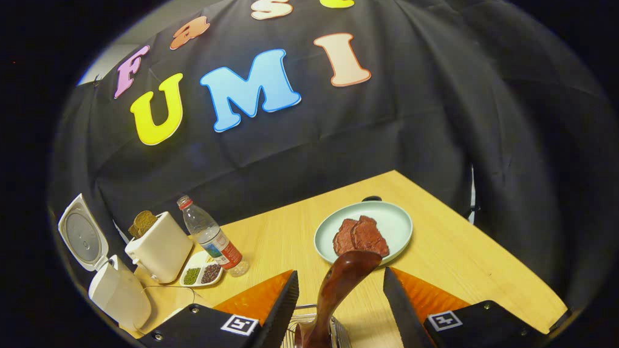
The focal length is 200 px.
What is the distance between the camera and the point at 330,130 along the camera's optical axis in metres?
0.69

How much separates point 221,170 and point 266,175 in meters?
0.19

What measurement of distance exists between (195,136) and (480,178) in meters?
1.10

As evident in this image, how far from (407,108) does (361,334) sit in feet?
2.50

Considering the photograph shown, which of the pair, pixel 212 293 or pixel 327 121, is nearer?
pixel 212 293

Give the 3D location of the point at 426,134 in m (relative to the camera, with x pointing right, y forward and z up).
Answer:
(0.428, 0.621, 0.178)

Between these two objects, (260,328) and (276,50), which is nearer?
(260,328)

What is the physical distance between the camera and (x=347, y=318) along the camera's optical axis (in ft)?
0.64

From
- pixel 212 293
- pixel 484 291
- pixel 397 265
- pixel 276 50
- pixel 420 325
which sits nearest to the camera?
pixel 420 325

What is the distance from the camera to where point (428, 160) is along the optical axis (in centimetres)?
63.4

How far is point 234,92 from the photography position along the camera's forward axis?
0.65 metres

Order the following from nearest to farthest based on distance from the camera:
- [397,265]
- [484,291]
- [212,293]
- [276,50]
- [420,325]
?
[420,325] < [484,291] < [397,265] < [212,293] < [276,50]

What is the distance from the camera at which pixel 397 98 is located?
2.085ft

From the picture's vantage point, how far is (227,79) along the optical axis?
2.072 feet

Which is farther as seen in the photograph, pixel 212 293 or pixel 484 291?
pixel 212 293

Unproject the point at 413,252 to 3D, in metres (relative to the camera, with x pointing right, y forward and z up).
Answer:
(0.173, 0.270, -0.150)

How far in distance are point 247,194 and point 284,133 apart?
1.008 feet

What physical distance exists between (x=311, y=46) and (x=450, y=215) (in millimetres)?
781

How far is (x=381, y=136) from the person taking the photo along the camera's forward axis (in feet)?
2.26

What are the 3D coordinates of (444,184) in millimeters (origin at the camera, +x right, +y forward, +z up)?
(515, 619, -38)

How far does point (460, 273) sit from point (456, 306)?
205mm

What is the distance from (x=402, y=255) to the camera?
27.6 cm

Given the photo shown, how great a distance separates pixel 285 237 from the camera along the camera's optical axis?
46.2 centimetres
